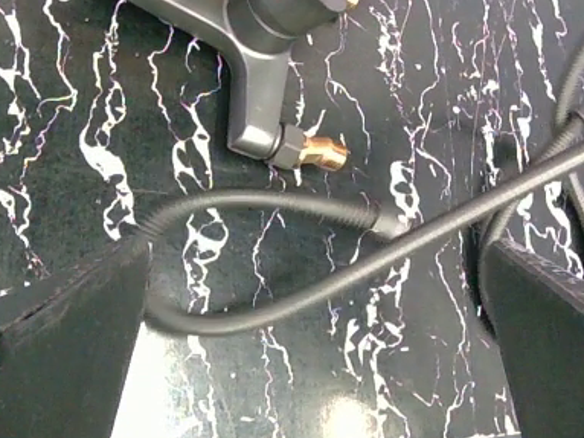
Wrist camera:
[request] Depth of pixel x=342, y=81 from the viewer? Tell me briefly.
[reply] 44.2 centimeters from the camera.
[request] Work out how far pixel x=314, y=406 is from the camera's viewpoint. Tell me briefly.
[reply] 38.0 centimeters or so.
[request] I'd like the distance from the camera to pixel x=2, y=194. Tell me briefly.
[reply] Around 32.5 centimeters.
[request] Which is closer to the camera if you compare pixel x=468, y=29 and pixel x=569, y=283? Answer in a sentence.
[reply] Pixel x=569, y=283 sits closer.
